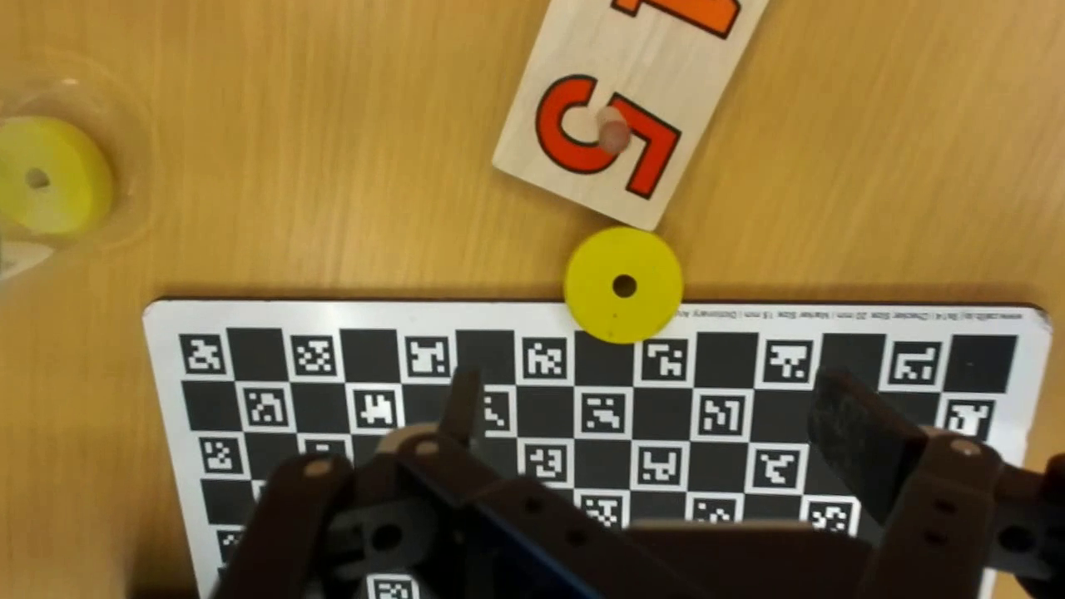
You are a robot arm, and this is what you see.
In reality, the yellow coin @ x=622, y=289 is 3.6 centimetres wide.
